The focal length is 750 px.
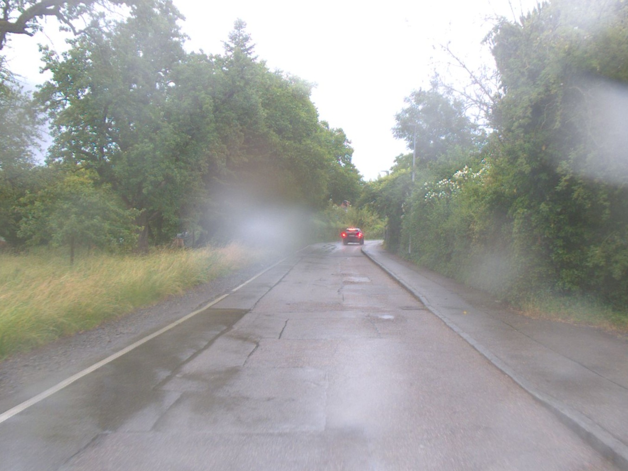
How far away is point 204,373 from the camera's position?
8.34m

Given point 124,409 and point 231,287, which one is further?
point 231,287

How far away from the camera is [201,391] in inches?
295

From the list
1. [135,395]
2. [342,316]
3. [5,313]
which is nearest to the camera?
[135,395]

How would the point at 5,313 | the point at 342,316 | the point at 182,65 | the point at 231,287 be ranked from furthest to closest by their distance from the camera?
the point at 182,65, the point at 231,287, the point at 342,316, the point at 5,313

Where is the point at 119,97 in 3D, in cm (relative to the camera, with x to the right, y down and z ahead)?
(-661, -448, 2589)

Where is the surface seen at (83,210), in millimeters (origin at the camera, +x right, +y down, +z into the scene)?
(-7119, -740, 23556)

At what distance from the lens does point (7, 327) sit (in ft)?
32.3

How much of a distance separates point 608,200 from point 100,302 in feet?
32.0

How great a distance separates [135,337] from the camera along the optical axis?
11343 mm

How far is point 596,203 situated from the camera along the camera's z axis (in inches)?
558

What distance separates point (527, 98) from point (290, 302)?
6729 mm

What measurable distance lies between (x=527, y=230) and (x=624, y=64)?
3770 mm

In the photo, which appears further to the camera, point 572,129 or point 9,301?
point 572,129

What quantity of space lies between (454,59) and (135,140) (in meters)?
17.8

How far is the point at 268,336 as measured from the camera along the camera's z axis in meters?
11.4

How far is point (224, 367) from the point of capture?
343 inches

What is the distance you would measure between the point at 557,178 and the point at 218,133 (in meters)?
17.5

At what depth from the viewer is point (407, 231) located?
121ft

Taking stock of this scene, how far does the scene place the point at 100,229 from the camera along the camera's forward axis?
23149 millimetres

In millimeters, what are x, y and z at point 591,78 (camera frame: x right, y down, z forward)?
(5082, -2748, 13420)

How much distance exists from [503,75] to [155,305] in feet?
28.6
